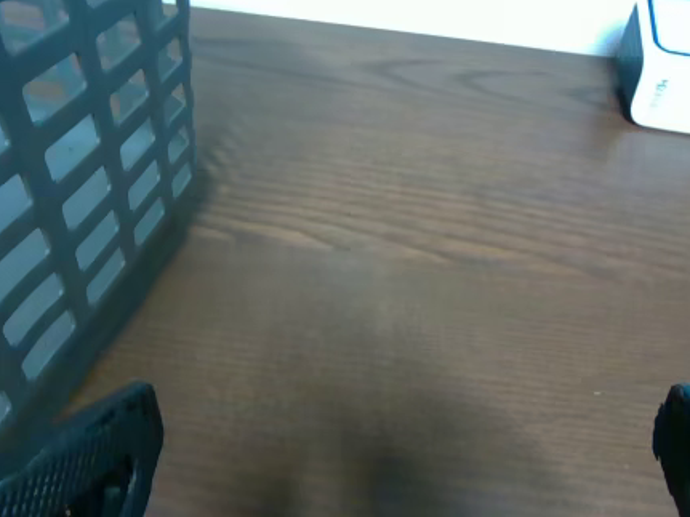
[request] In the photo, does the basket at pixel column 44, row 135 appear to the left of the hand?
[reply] yes
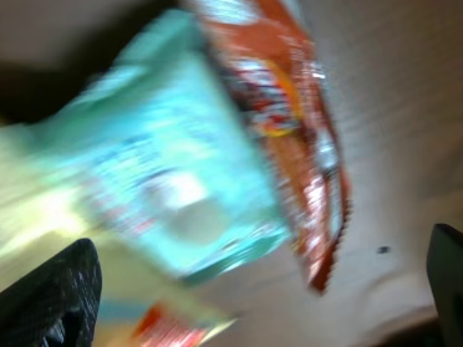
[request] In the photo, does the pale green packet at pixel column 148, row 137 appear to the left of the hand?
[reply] yes
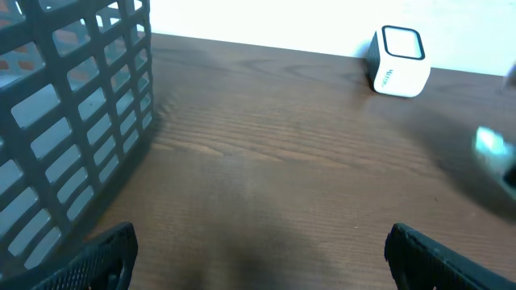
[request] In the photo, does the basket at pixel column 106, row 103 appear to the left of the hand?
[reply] yes
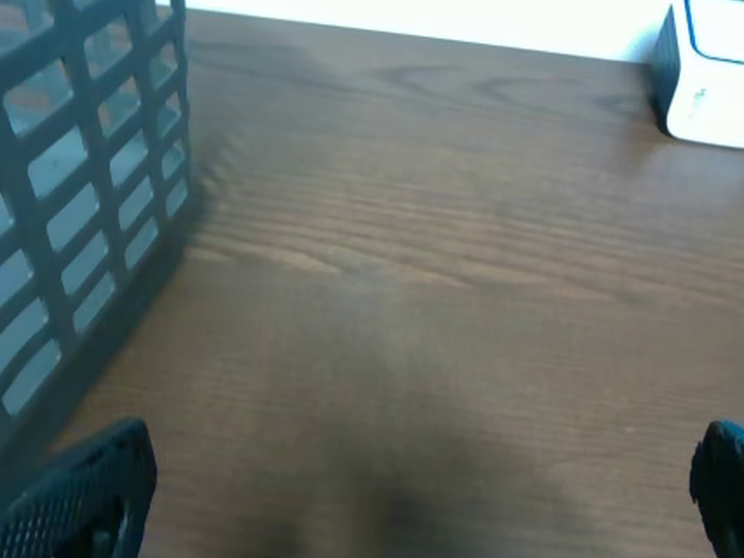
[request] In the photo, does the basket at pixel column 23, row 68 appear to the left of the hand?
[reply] yes
